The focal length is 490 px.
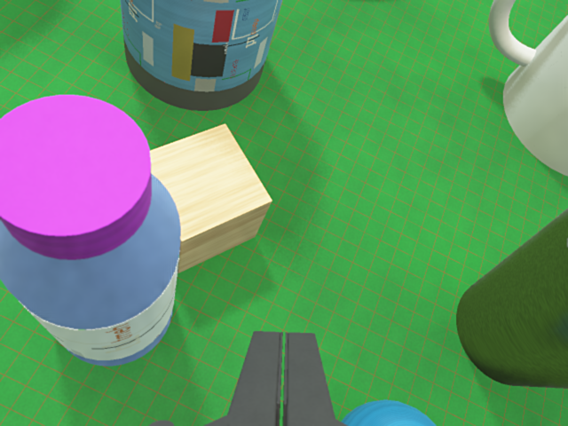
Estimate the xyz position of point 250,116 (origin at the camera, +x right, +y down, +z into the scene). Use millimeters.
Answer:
(-16, -47, 243)

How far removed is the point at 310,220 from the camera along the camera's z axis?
226 millimetres

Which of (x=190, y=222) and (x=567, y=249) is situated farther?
(x=190, y=222)

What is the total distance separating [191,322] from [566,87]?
211 mm

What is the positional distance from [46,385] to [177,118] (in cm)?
12.5

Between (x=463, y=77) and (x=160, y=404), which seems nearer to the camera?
(x=160, y=404)

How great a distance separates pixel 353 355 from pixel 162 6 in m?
0.16

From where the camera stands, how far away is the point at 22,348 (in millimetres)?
178

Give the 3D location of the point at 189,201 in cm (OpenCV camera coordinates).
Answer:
(-3.4, -0.4, 17.6)

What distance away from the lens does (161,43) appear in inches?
7.92

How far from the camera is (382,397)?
0.20 meters

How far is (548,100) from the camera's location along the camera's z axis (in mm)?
255

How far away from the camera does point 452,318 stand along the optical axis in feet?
0.73

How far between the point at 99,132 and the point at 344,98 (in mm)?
184

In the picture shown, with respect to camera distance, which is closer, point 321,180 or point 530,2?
point 321,180

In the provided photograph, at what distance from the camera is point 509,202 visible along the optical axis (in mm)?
258

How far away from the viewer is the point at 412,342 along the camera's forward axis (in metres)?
0.21
